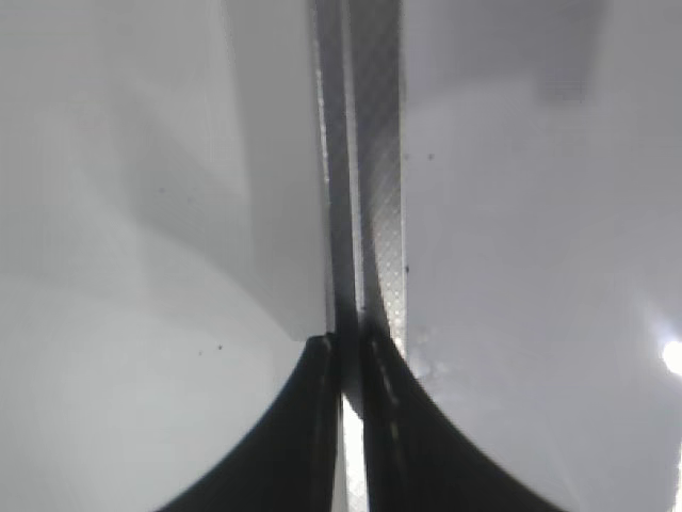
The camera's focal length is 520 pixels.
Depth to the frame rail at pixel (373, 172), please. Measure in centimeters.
I'd say 11.0 cm.
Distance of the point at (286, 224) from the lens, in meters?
About 0.113 m from the camera.
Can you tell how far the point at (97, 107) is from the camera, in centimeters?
Close to 10.2 cm.
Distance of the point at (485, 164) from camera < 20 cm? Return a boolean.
True
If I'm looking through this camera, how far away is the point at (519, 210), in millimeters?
115 mm or so.
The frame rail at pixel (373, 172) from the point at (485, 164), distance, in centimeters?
Roughly 2.4 cm in a straight line.
